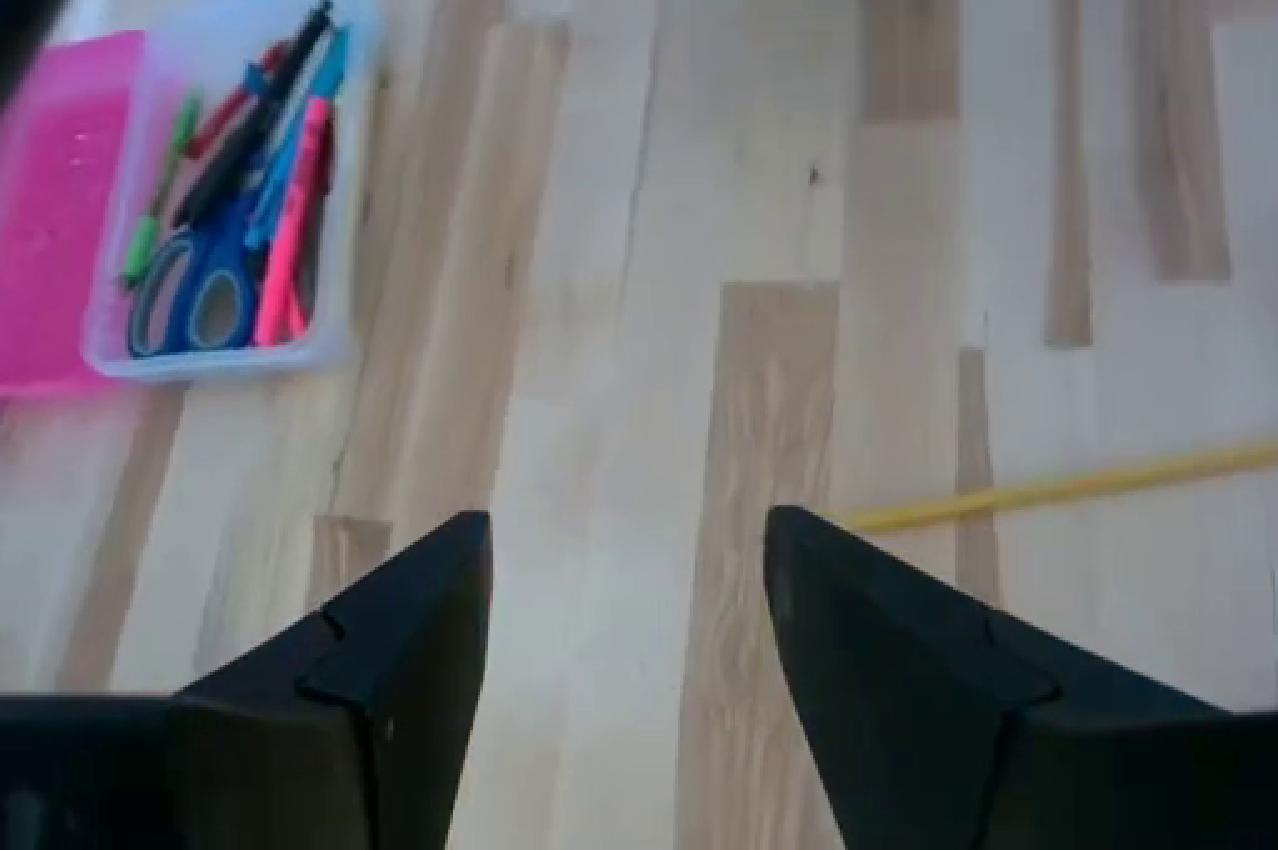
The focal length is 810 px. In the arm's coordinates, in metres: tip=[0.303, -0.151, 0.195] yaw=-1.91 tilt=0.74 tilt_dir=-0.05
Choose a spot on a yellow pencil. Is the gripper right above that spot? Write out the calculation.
Yellow pencil: pixel (1106, 481)
Spot straight below the gripper: (731, 649)
Gap right in the image ≈ 0.132 m
Gap up in the image ≈ 0.052 m
Image right, in the arm's axes = (cos(yaw), sin(yaw)) = (cos(-1.91), sin(-1.91)) = (-0.333, -0.943)
Image up, in the arm's axes = (-sin(yaw), cos(yaw)) = (0.943, -0.333)
Move = gap right · image right + gap up · image up = 0.132 · (-0.333, -0.943) + 0.052 · (0.943, -0.333) = (0.005, -0.142) m
New position = tip + move = (0.303, -0.151) + (0.005, -0.142) = (0.308, -0.293) m
Distance to move = √(0.005² + (-0.142)²) = 0.142 m
Lined up (within 0.02 m)? 0.142 ≥ 0.02, so no
